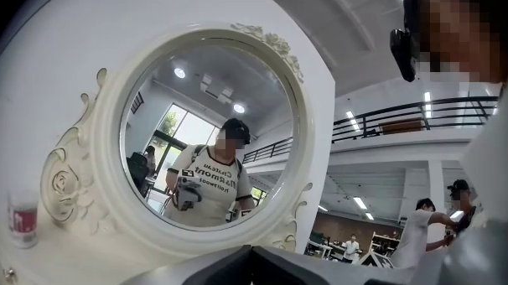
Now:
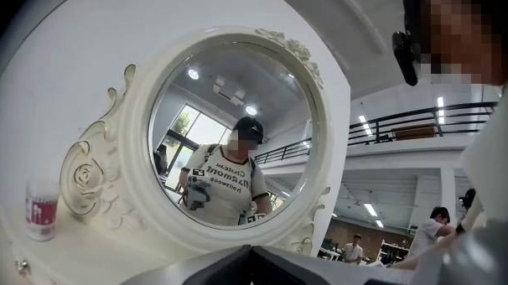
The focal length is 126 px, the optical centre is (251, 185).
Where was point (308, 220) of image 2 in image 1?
[290, 218]
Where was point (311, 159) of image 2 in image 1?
[291, 156]
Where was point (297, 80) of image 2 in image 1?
[276, 74]
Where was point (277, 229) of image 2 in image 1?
[255, 228]
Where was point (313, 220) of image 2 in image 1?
[295, 217]
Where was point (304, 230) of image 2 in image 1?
[286, 227]
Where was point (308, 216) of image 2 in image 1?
[290, 214]
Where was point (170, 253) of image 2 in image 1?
[147, 257]
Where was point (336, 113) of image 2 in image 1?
[319, 108]
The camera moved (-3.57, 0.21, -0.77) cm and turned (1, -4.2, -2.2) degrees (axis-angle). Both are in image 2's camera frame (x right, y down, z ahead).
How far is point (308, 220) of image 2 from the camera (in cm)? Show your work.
In image 1: (290, 218)
Lens distortion: small
Without the rotation = (290, 218) rotated by (-1, 4.2, 2.2) degrees = (299, 223)
Disparity in x = 299 - 308 = -9 px, too small to triangulate
Estimated depth ≈ 34.5 cm
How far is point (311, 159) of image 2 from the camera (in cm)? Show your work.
In image 1: (291, 156)
Lens distortion: small
Without the rotation = (291, 156) rotated by (-1, 4.2, 2.2) degrees = (302, 159)
Disparity in x = 302 - 311 = -9 px, too small to triangulate
Estimated depth ≈ 38.3 cm
